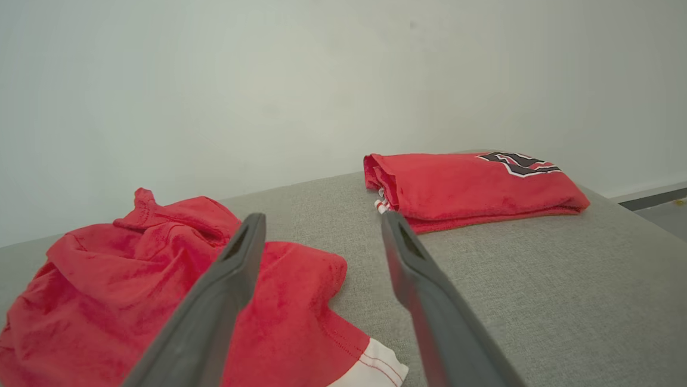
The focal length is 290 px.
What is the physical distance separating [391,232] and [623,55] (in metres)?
0.833

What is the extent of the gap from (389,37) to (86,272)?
0.578 meters

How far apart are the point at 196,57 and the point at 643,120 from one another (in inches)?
38.99

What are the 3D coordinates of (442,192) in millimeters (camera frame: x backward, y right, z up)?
(-316, 106, 1)

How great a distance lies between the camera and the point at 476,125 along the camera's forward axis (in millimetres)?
652

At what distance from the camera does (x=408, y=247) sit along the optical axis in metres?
0.095

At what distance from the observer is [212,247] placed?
229mm

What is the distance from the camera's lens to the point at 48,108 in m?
0.543

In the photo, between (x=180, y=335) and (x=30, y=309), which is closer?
(x=180, y=335)

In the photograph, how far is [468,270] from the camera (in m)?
0.252

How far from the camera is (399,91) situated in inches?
23.96

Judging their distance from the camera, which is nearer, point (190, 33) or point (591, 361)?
point (591, 361)

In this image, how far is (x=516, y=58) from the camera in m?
0.605

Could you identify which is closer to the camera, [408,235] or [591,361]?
[408,235]

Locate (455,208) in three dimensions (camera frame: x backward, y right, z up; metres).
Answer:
(-0.302, 0.114, -0.015)

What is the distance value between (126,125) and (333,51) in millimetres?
436

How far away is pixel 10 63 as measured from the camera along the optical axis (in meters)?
0.507

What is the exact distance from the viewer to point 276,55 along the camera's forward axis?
0.559 meters

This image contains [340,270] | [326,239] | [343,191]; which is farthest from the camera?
[343,191]

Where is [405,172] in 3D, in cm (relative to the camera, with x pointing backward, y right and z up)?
(-34.4, 7.1, 2.4)

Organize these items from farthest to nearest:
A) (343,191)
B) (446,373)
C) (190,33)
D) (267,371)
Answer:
(190,33) > (343,191) > (267,371) > (446,373)

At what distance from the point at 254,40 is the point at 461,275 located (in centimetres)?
53.0

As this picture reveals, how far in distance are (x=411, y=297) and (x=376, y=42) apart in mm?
581
